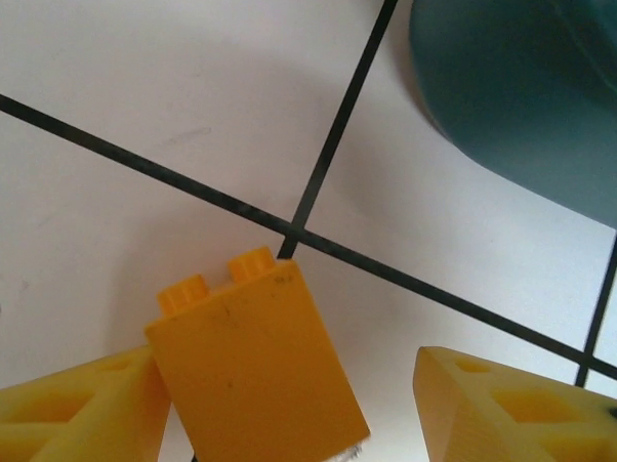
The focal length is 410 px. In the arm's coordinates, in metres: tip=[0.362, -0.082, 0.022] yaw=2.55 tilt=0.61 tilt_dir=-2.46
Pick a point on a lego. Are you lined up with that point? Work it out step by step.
Lego: at (253, 375)
Going straight down, the gripper lands at: (293, 366)
Offset right in the picture ≈ -0.011 m
Offset up in the picture ≈ 0.002 m
Picture right, in the arm's axes = (cos(yaw), sin(yaw)) = (cos(2.55), sin(2.55)) = (-0.830, 0.558)
Picture up, in the arm's axes = (-sin(yaw), cos(yaw)) = (-0.558, -0.830)
Move = offset right · picture right + offset up · picture up = -0.011 · (-0.830, 0.558) + 0.002 · (-0.558, -0.830) = (0.008, -0.008) m
New position = tip + move = (0.362, -0.082) + (0.008, -0.008) = (0.370, -0.090) m
Length of the move = √(0.008² + (-0.008)²) = 0.011 m
Lined up (within 0.02 m)? 0.011 < 0.02, so yes
